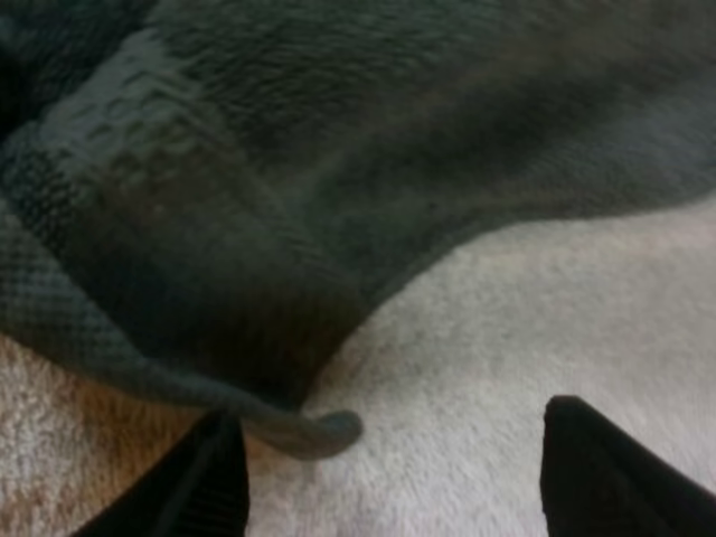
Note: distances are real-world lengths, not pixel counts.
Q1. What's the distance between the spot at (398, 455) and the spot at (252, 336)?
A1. around 9.0 centimetres

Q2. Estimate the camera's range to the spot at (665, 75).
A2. around 15.2 centimetres

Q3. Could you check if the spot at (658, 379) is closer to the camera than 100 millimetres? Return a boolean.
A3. false

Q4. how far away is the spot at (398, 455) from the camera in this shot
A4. around 19.1 centimetres

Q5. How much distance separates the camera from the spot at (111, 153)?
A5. around 9.6 centimetres

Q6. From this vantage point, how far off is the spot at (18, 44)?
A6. around 10.0 centimetres

